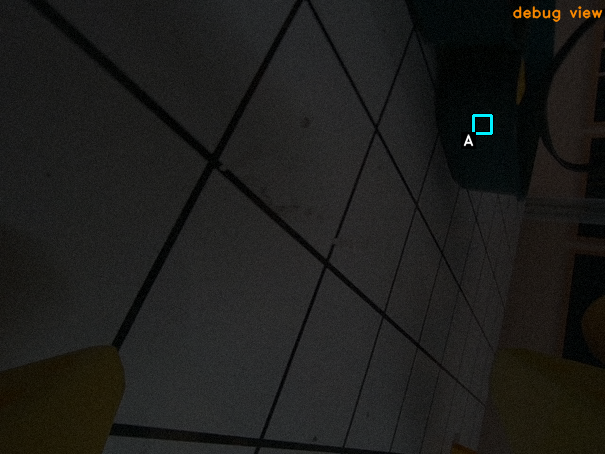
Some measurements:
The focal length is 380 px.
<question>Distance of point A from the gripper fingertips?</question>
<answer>11.4 inches.</answer>
